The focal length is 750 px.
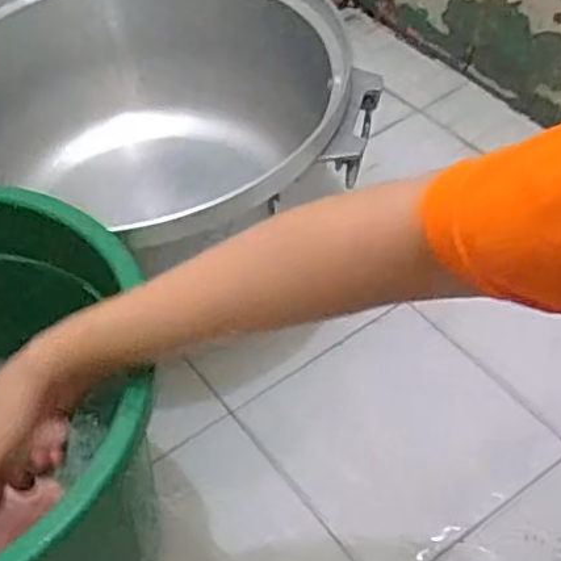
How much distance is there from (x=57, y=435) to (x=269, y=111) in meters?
0.61

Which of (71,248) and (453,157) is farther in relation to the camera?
(453,157)

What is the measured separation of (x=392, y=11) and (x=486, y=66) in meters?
0.20

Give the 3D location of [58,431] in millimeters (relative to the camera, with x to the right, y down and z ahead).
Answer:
(-145, 99, 473)

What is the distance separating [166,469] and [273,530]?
12.9 centimetres

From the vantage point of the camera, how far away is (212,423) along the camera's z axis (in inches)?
31.12

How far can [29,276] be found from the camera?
0.62 metres

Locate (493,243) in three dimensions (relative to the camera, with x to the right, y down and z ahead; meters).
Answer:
(0.089, -0.014, 0.320)

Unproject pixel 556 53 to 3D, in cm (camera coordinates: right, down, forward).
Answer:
(35.6, -29.0, 102.0)

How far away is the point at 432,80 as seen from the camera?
118.2 cm

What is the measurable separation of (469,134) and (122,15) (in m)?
0.50

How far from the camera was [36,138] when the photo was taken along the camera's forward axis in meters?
0.97

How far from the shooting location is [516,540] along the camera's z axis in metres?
0.69

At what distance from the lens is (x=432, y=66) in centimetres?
119.3

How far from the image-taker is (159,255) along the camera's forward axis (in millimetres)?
644

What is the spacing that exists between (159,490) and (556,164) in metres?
0.57

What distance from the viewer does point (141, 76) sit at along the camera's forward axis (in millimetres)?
1008

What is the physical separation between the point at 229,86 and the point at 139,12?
0.14 m

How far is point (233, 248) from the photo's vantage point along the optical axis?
16.23 inches
